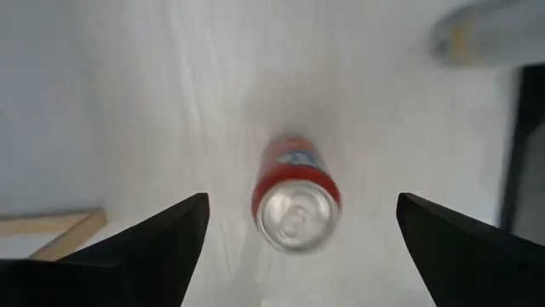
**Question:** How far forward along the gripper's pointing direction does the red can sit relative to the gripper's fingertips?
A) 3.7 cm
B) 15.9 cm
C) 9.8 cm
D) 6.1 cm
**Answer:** D)

